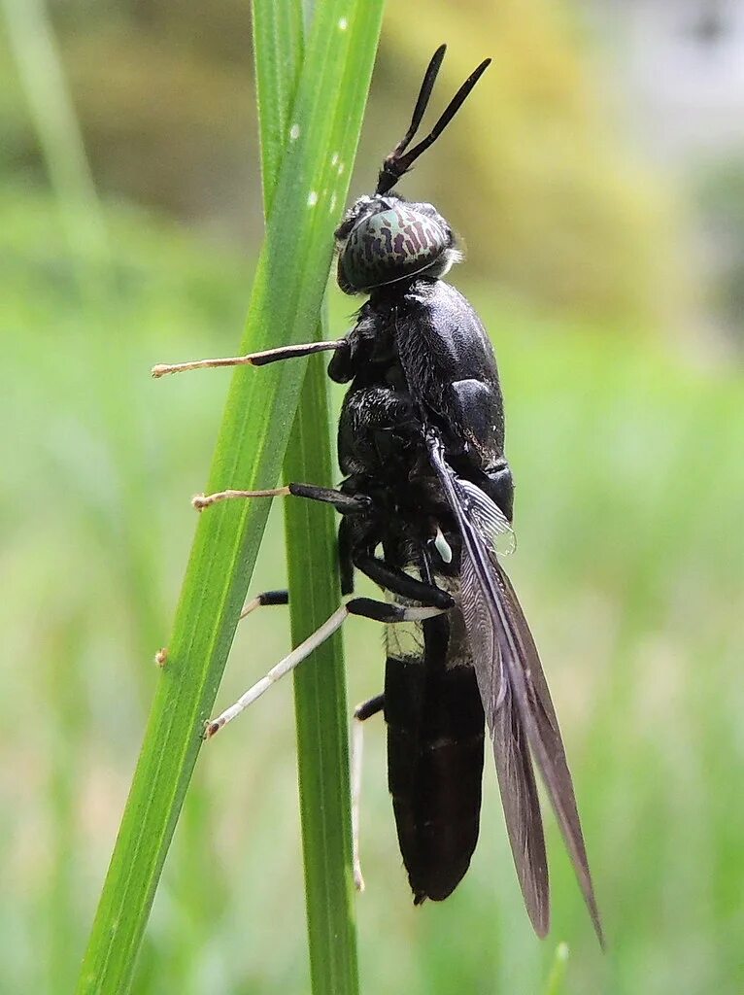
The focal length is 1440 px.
The camera is separated from the black soldier fly at x=431, y=546 by three centimetres.
The camera depth at pixel x=430, y=462 is three centimetres.
The z-distance from the camera to pixel x=456, y=422 is three centimetres.
